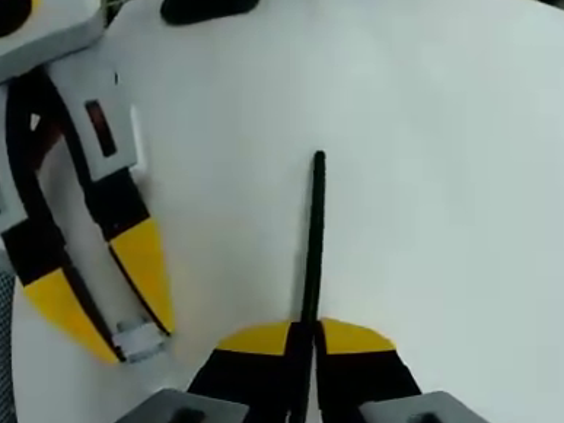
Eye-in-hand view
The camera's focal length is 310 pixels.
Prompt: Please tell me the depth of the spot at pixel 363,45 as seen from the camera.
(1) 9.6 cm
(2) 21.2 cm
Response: 2

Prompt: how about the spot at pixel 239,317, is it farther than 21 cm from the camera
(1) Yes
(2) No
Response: 2

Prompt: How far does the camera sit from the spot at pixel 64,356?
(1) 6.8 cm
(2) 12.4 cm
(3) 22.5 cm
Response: 2

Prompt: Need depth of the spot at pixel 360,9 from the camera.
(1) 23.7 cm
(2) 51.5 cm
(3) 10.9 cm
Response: 1

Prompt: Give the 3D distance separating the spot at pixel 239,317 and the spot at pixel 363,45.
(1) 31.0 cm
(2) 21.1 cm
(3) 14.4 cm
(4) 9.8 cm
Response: 2

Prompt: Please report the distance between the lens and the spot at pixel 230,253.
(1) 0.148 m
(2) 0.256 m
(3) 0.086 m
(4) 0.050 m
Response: 1

